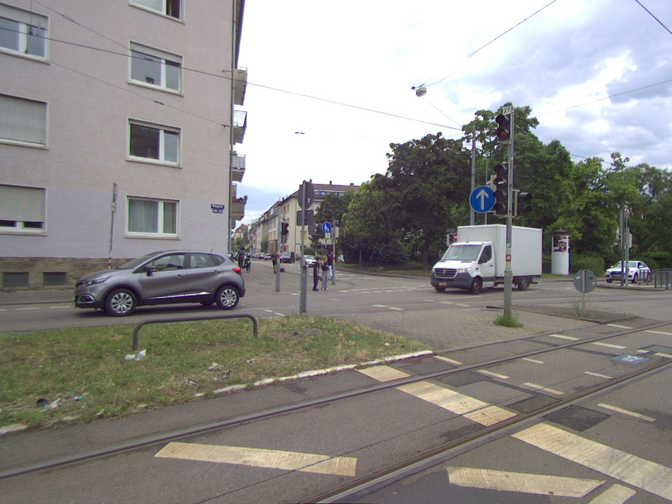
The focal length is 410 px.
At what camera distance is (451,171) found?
31683 mm

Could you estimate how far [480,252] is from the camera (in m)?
18.0

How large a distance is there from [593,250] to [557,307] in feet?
122

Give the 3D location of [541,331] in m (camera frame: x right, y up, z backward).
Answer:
(4.16, -1.54, -8.38)

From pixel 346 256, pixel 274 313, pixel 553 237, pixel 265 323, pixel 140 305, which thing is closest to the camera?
pixel 265 323

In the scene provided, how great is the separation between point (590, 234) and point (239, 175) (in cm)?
3613

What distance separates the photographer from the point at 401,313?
983 centimetres

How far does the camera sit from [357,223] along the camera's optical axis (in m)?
41.2

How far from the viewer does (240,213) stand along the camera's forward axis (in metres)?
28.6

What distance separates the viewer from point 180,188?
17.2 m

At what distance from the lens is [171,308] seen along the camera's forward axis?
34.2 ft

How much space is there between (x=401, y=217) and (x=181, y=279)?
2669 cm

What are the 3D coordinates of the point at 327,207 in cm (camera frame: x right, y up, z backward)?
(-119, 597, -5776)

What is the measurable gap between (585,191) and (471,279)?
30.9m

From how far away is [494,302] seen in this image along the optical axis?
1229 centimetres

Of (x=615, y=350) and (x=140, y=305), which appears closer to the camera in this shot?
(x=615, y=350)

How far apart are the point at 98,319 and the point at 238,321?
267 centimetres

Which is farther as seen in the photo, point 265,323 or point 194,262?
point 194,262

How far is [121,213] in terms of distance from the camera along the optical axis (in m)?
15.9

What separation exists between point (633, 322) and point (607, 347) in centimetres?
383

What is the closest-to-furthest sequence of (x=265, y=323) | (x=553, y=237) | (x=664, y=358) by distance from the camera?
1. (x=664, y=358)
2. (x=265, y=323)
3. (x=553, y=237)

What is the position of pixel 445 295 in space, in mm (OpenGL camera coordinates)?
(4043, -1539, -15237)

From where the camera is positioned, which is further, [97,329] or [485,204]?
[485,204]
